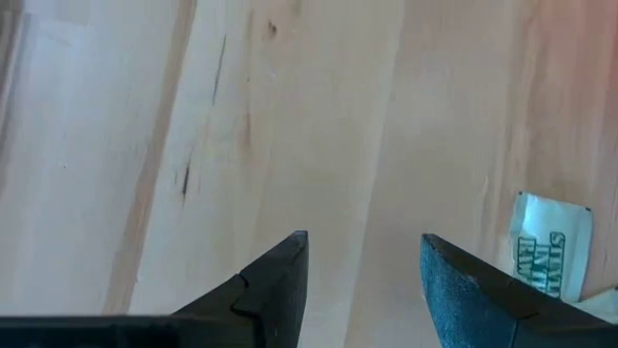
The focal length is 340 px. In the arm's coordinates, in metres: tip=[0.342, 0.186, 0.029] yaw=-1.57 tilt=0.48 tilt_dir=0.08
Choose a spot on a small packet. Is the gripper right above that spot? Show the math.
Small packet: pixel (552, 224)
Spot straight below the gripper: (366, 248)
Error right in the image ≈ 0.076 m
Error up in the image ≈ 0.010 m
Image right, in the arm's axes = (cos(yaw), sin(yaw)) = (cos(-1.57), sin(-1.57)) = (0.001, -1.000)
Image up, in the arm's axes = (-sin(yaw), cos(yaw)) = (1.000, 0.001)
Move = error right × image right + error up × image up = 0.076 × (0.001, -1.000) + 0.010 × (1.000, 0.001) = (0.010, -0.076) m
Target = tip + move = (0.342, 0.186) + (0.010, -0.076) = (0.352, 0.110) m
Distance to move = √(0.010² + (-0.076)²) = 0.077 m
Lined up (within 0.02 m)? 0.077 ≥ 0.02, so no
